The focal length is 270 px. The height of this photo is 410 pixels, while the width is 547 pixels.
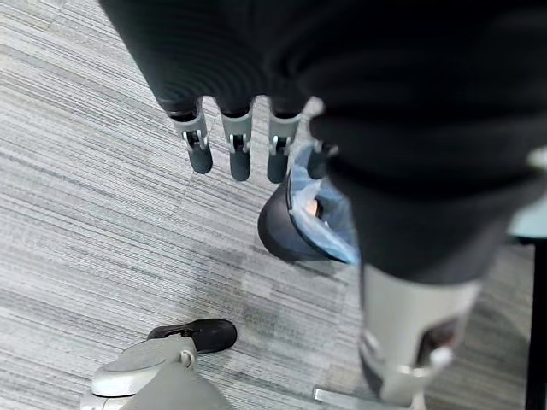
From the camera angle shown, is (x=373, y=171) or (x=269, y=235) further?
(x=269, y=235)

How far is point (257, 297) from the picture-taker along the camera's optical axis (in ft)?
2.094

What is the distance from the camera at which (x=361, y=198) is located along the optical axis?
0.063m

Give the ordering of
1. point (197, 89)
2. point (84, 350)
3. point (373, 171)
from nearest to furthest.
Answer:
point (373, 171)
point (197, 89)
point (84, 350)

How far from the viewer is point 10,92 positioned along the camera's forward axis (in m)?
0.579

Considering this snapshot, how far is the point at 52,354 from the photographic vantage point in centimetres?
52.2

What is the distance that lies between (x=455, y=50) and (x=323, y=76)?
0.022 m

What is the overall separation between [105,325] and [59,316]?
87 mm

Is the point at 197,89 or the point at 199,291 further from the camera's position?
the point at 199,291

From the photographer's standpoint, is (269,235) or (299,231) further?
(269,235)

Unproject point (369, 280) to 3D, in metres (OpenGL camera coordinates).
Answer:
(0.024, -0.016, -0.072)

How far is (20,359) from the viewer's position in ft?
1.662

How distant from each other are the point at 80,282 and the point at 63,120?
0.357 m

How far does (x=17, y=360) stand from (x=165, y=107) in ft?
2.224

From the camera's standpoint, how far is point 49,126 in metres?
0.587

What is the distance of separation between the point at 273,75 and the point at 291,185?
0.357 m

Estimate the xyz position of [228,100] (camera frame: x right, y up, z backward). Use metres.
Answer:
(-0.015, 0.037, -0.082)

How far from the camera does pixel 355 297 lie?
2.317 ft

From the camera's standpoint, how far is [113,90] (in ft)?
2.078

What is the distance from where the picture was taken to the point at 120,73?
2.116 ft

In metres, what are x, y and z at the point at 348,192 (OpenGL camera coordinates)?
(0.017, 0.007, -0.067)

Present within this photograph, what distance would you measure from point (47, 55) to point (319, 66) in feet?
2.783

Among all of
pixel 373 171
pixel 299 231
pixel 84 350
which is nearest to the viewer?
pixel 373 171
